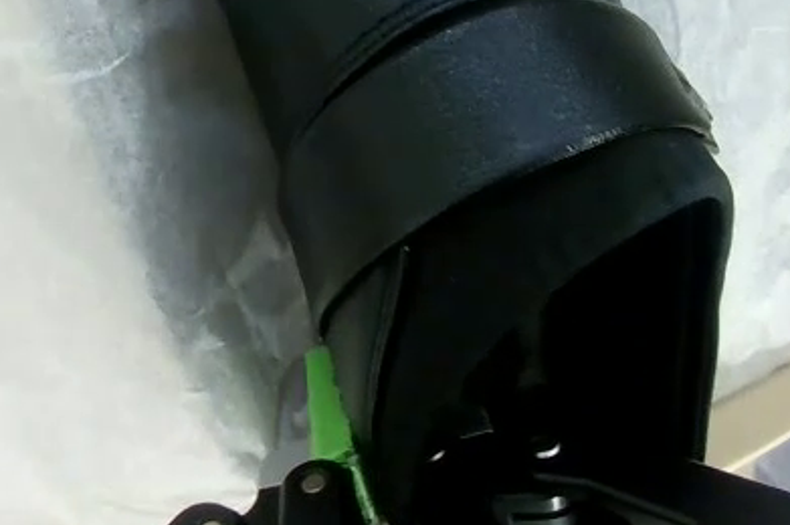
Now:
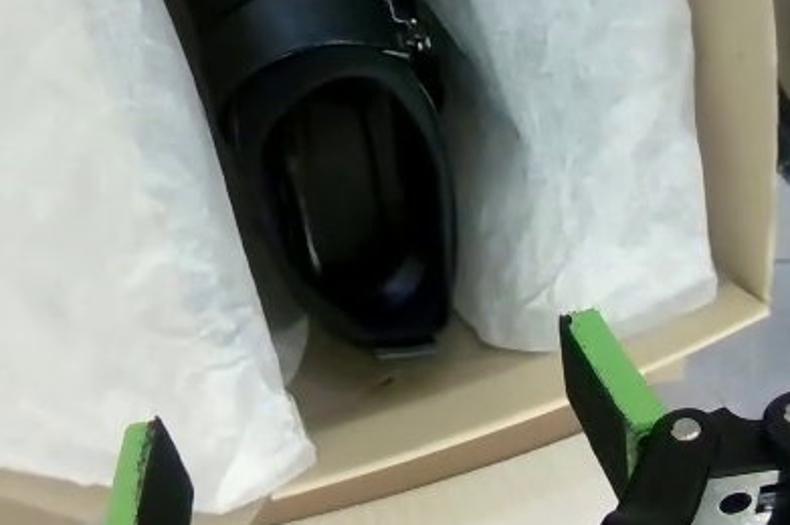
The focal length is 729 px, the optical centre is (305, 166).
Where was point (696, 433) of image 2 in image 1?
on the gripper
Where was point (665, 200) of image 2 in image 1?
out of view
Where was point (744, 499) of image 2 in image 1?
on the gripper
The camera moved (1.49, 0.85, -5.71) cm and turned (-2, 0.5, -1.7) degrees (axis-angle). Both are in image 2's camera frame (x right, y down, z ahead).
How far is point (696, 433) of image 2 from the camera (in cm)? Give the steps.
In image 1: it moves with the camera, so can't triangulate
Depth by eye ≈ 9.6 cm
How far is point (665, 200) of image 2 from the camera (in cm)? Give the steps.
In image 1: out of view, so can't triangulate
Depth by eye ≈ 25.1 cm
